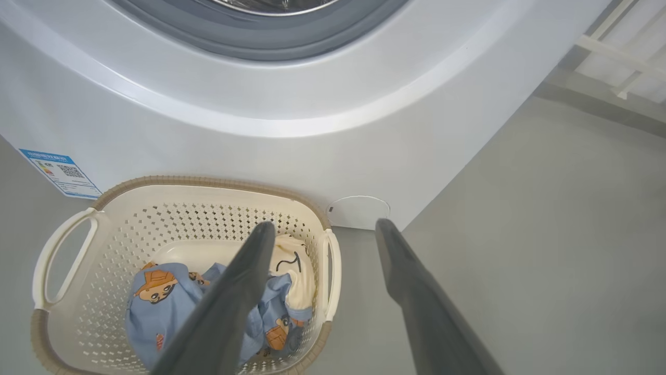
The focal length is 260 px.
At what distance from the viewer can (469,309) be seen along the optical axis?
0.44 m

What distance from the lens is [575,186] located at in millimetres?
765

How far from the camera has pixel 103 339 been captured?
25.7 cm

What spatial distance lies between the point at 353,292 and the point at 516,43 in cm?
37.8

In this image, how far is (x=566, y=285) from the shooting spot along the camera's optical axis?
0.53m

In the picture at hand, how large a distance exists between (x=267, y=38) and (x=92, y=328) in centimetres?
33.9

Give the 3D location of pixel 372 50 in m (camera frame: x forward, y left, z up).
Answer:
(0.229, -0.036, 0.117)

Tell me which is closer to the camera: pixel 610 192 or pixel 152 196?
pixel 152 196

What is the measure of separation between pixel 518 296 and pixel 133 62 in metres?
0.68

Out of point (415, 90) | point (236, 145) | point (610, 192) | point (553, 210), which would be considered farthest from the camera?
point (610, 192)

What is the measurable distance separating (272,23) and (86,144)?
0.848 feet

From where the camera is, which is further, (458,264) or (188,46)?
(458,264)

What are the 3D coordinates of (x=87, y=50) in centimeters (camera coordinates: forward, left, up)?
(21.7, 21.7, 11.7)

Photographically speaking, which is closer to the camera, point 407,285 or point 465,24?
point 407,285

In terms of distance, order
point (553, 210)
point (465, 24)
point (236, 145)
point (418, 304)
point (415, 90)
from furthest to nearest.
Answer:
point (553, 210) → point (236, 145) → point (415, 90) → point (465, 24) → point (418, 304)

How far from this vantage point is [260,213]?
370 millimetres

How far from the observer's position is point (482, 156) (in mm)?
741

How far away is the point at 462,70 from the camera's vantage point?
0.23 metres

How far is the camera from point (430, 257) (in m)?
0.49

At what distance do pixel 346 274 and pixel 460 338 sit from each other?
15.31 inches

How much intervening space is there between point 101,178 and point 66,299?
0.544 feet

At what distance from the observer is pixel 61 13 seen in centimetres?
19.2

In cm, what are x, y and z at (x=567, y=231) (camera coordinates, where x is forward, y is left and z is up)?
(63.0, -59.2, -12.2)
